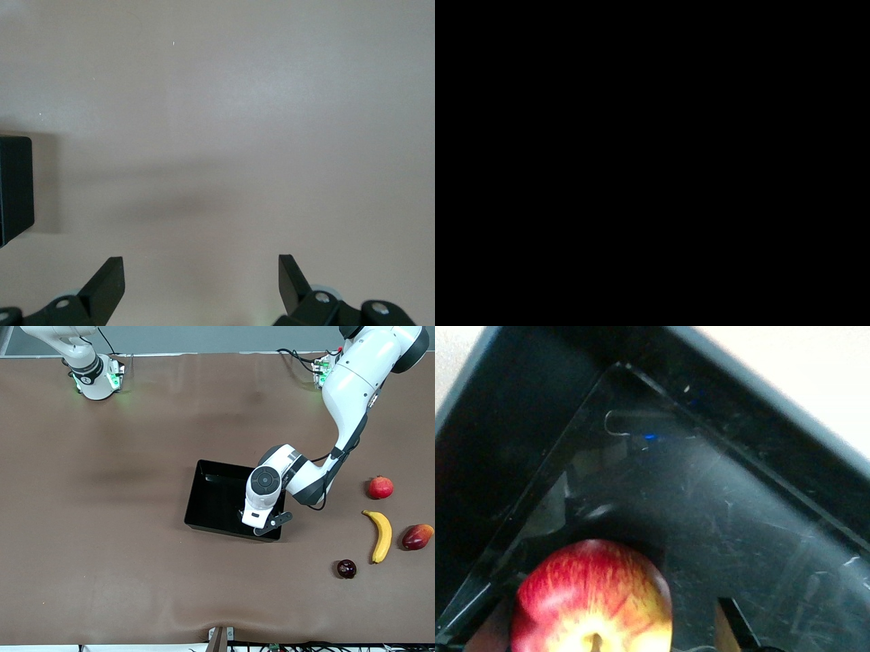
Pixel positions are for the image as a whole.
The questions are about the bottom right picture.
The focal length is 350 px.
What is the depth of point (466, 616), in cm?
21.8
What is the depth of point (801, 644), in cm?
20.1
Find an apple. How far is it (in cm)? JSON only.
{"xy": [592, 619], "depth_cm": 13.6}
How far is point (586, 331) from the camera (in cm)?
13.2
